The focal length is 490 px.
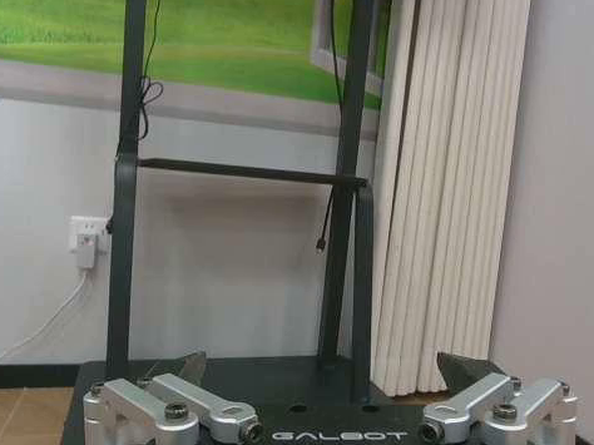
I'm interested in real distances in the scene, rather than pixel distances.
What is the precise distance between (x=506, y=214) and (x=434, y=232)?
0.791ft

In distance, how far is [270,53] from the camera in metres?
1.263

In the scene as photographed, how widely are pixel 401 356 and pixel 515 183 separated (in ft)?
1.850

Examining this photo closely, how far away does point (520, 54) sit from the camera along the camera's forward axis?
4.232 ft

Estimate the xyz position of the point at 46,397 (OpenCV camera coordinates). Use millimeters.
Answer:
(-596, 418, 1141)

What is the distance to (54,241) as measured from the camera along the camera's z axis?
117.2 cm

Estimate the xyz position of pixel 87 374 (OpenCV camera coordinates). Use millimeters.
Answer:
(-480, 347, 1100)

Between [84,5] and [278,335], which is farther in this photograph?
[278,335]

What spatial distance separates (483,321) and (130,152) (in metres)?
1.013

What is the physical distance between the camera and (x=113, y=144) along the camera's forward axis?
46.62 inches

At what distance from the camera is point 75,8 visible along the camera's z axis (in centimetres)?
113.3

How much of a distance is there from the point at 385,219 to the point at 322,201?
0.188m

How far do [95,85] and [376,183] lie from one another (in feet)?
2.364

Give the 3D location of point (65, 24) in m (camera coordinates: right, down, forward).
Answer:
(-0.524, -0.448, 1.130)

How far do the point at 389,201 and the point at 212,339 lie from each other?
0.591 meters

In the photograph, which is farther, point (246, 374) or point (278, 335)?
point (278, 335)

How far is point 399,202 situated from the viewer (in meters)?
1.244

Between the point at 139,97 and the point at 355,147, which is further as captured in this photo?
the point at 355,147

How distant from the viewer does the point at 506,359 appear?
1319 millimetres

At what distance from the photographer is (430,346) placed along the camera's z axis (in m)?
1.306

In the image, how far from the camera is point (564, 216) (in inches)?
46.55
